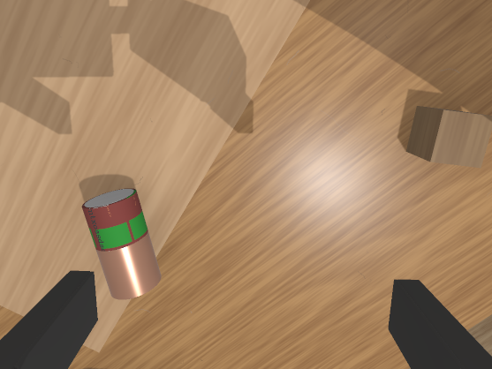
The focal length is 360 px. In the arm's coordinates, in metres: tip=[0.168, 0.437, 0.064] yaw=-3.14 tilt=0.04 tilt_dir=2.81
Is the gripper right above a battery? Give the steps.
Battery: pixel (123, 243)
Spot straight below the gripper: (236, 182)
Gap right in the picture: about -0.067 m
Gap up in the picture: about -0.028 m
Picture right, in the arm's axes = (cos(yaw), sin(yaw)) = (cos(-3.14), sin(-3.14)) = (-1.000, -0.002)
Picture up, in the arm's axes = (-sin(yaw), cos(yaw)) = (0.002, -1.000)
Move = gap right * picture right + gap up * picture up = -0.067 * (-1.000, -0.002) + (-0.028) * (0.002, -1.000) = (0.067, 0.028) m
Goal = tip + move = (0.168, 0.437) + (0.067, 0.028) = (0.235, 0.465) m
Length of the move = sqrt(0.067^2 + 0.028^2) = 0.073 m
Lined up (within 0.02 m)? 0.073 >= 0.02, so no
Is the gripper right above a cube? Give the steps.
Cube: pixel (450, 136)
Spot straight below the gripper: (236, 182)
Gap right in the picture: about 0.118 m
Gap up in the picture: about 0.037 m
Picture right, in the arm's axes = (cos(yaw), sin(yaw)) = (cos(-3.14), sin(-3.14)) = (-1.000, -0.002)
Picture up, in the arm's axes = (-sin(yaw), cos(yaw)) = (0.002, -1.000)
Move = gap right * picture right + gap up * picture up = 0.118 * (-1.000, -0.002) + 0.037 * (0.002, -1.000) = (-0.118, -0.037) m
Goal = tip + move = (0.168, 0.437) + (-0.118, -0.037) = (0.050, 0.400) m
Length of the move = sqrt((-0.118)^2 + (-0.037)^2) = 0.124 m
Lined up (within 0.02 m)? 0.124 >= 0.02, so no
